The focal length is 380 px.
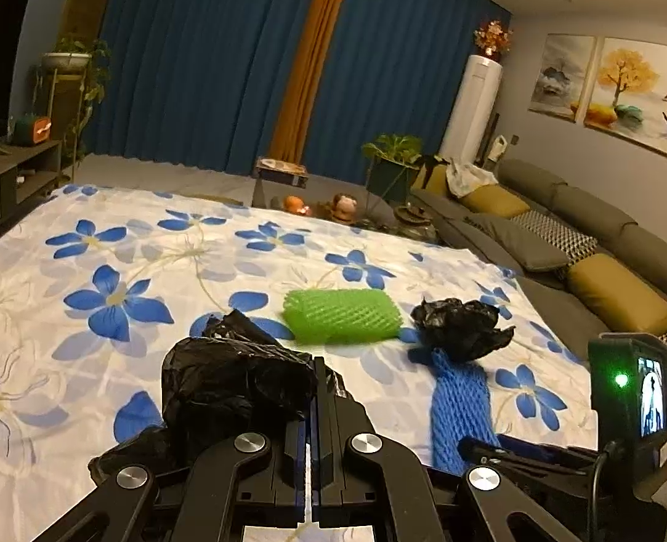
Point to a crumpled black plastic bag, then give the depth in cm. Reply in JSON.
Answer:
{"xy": [233, 384], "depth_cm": 9.4}

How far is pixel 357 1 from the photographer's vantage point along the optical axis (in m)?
2.649

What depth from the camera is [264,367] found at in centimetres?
9.6

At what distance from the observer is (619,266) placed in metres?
1.591

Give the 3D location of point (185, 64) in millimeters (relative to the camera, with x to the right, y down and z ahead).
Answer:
(-1196, -1715, 2592)

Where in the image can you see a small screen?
(651, 396)

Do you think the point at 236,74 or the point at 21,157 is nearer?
the point at 21,157

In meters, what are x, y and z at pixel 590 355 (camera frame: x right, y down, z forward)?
(0.138, 0.044, 0.163)

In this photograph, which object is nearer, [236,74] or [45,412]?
[45,412]

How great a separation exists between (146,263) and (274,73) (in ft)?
9.737

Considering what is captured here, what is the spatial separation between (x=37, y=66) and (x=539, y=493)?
2.560 meters

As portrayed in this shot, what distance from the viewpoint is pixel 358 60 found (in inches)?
114.62

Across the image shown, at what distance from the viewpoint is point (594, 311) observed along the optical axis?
5.133 ft

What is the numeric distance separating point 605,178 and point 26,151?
3.437m

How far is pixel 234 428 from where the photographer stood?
93 millimetres

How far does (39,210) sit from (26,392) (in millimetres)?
331

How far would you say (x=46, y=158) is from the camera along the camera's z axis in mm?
1515

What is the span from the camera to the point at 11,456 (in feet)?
0.450

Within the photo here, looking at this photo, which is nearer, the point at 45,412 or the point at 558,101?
the point at 45,412
